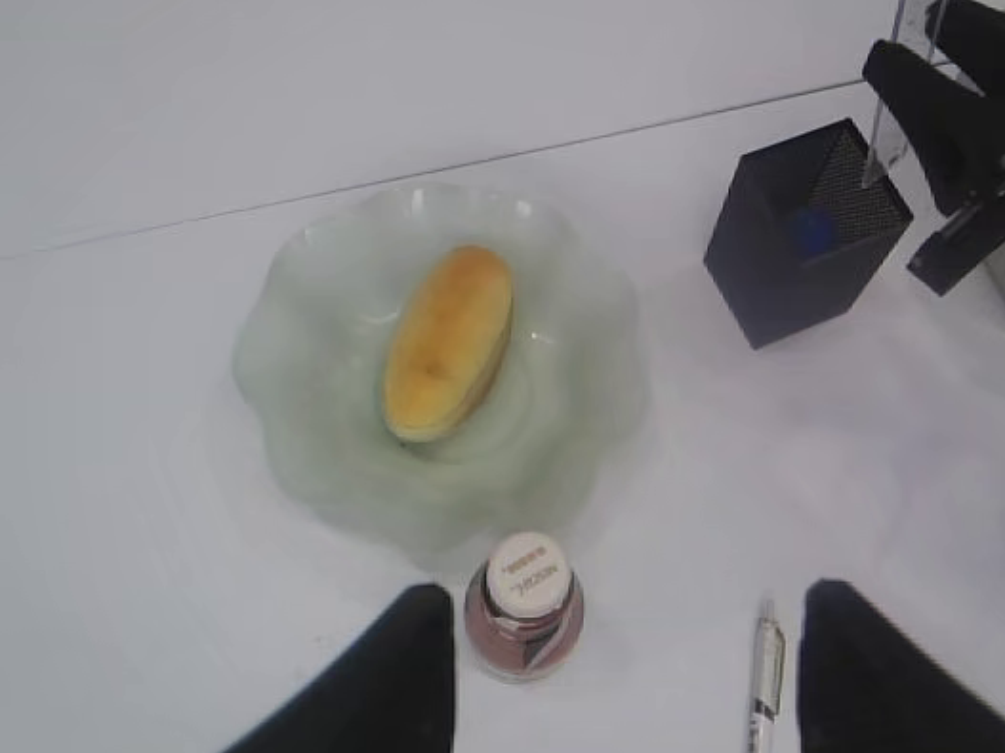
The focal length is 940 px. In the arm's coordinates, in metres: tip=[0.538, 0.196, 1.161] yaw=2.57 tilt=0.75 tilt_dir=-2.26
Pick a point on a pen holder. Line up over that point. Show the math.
Pen holder: pixel (777, 235)
Spot straight below the gripper: (529, 742)
Offset right in the picture ≈ 0.115 m
Offset up in the picture ≈ 0.250 m
Picture right, in the arm's axes = (cos(yaw), sin(yaw)) = (cos(2.57), sin(2.57)) = (-0.841, 0.541)
Picture up, in the arm's axes = (-sin(yaw), cos(yaw)) = (-0.541, -0.841)
Move = offset right · picture right + offset up · picture up = 0.115 · (-0.841, 0.541) + 0.250 · (-0.541, -0.841) = (-0.232, -0.148) m
Target = tip + move = (0.538, 0.196) + (-0.232, -0.148) = (0.306, 0.048) m
Distance to move = √((-0.232)² + (-0.148)²) = 0.275 m
Lined up before the move (within 0.02 m)? 0.275 ≥ 0.02, so no
